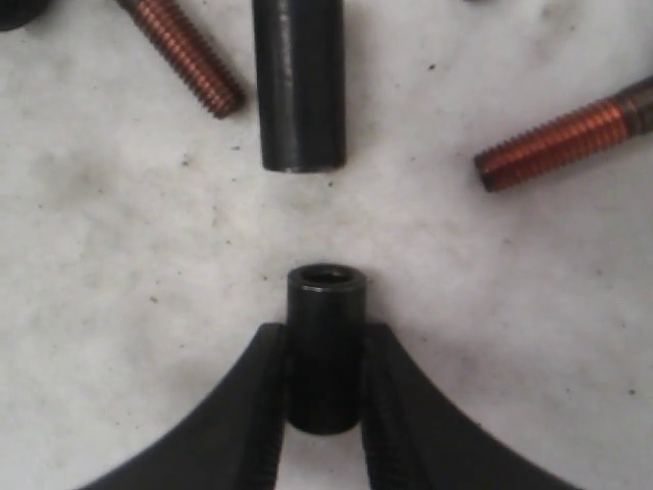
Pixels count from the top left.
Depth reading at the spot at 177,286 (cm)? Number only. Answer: 12.5
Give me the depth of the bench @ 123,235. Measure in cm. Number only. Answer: 12.4
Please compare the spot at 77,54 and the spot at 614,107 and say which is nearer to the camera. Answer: spot at 614,107
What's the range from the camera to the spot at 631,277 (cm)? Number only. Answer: 10.7
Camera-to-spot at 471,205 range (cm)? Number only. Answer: 10.9
